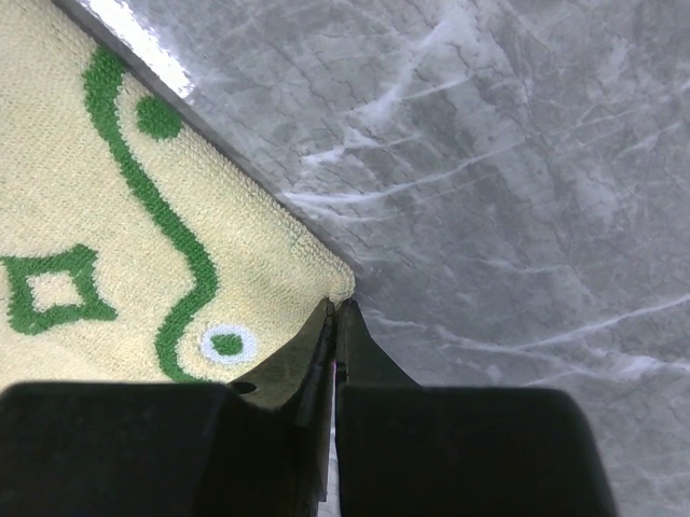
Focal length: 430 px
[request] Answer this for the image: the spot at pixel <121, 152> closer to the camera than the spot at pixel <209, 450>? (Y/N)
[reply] N.
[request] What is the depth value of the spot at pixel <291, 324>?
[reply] 151 millimeters.
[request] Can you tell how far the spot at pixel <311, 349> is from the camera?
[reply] 96 millimeters.
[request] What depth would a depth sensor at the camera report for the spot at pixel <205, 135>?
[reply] 123 millimeters.
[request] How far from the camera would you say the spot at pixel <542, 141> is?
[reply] 123 millimeters.
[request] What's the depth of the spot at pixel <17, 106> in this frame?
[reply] 115 millimeters.
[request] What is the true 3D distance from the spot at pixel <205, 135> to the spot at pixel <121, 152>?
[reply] 24 millimeters.
